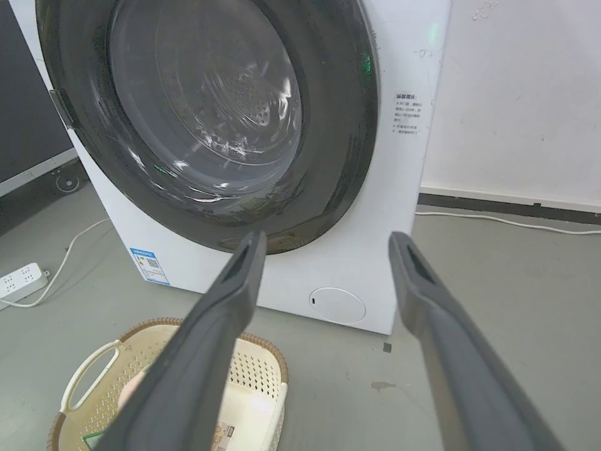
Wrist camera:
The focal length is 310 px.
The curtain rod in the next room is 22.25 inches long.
Find the distance between the door at pixel [338, 125] and the camera.
Answer:
34.7 centimeters.
how far is it the point at [86, 347] to the door at pixel [338, 125]
Answer:
71.8 centimeters.
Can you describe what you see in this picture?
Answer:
A white front-loading washing machine with a dark round door stands on a grey floor, with a cream basket holding a few items in front of it and a white power strip to the left.
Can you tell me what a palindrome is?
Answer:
A palindrome is a word or phrase that reads the same forwards and backwards, such as 'level'.
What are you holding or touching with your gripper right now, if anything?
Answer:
My gripper is open and isn't holding anything.
Are the camera and the point at [320, 31] more than 40 centimeters apart? Reply YES or NO.
Answer:
NO.
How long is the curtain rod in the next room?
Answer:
22.25 inches
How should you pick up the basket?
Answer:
Grip it by its handle or rim and keep it level.
Which of these is closer to the viewer: the point at [117, 154] or the point at [30, 114]?
Answer:
The point at [117, 154].
